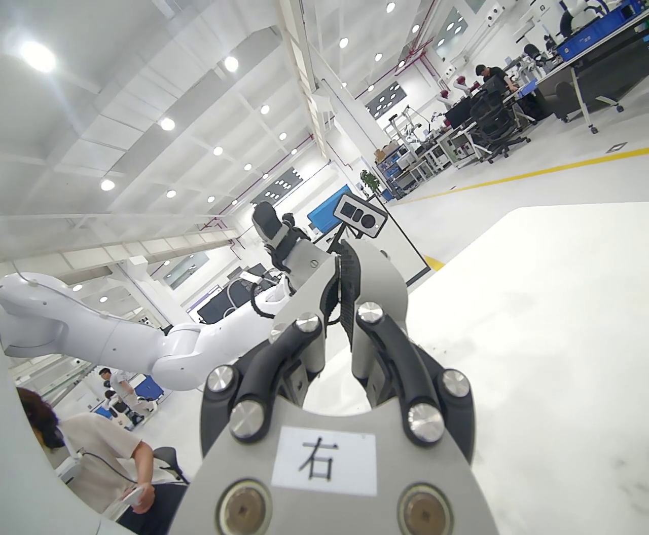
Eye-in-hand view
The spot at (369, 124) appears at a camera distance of 473.2 centimeters.
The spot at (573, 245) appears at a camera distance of 32.3 centimeters.
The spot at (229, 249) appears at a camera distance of 576.1 centimeters.
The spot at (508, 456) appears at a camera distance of 19.2 centimeters.
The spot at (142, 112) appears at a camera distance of 286.0 centimeters.
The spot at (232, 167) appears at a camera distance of 522.0 centimeters.
